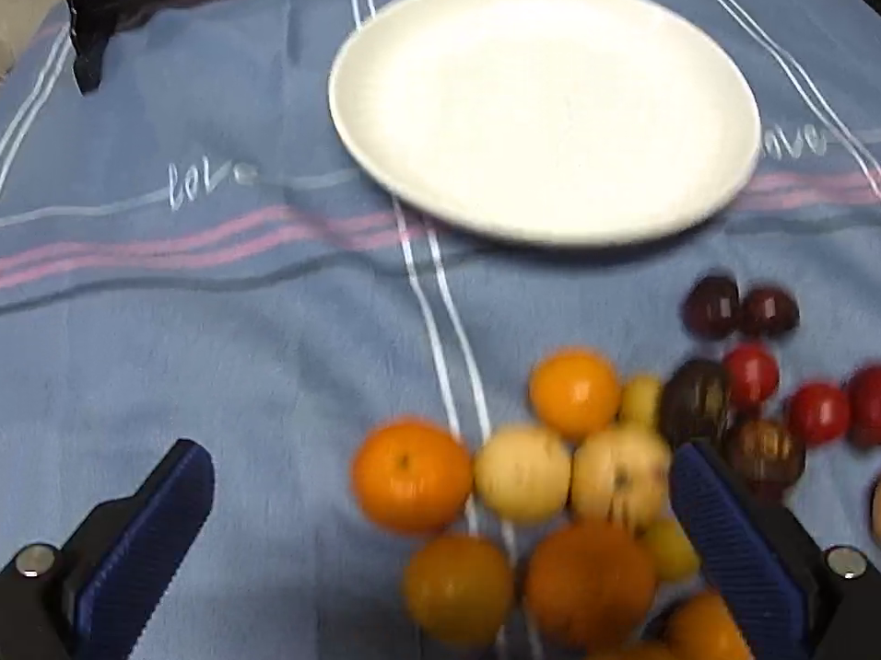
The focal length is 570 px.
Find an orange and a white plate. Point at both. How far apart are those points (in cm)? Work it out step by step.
Orange: at (411, 471), depth ≈ 18.8 cm
White plate: at (555, 110), depth ≈ 32.8 cm
Difference across the image ≈ 18.8 cm
Depth difference = 32.8 − 18.8 = 14.0 cm
Straight-line distance = √(difference across the image² + depth difference²) = √(18.8² + 14.0²) = 23.4 cm
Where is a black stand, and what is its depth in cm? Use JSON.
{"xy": [99, 6], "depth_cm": 40.6}
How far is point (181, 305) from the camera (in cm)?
26.3
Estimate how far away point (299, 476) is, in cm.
21.6
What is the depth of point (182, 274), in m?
0.28
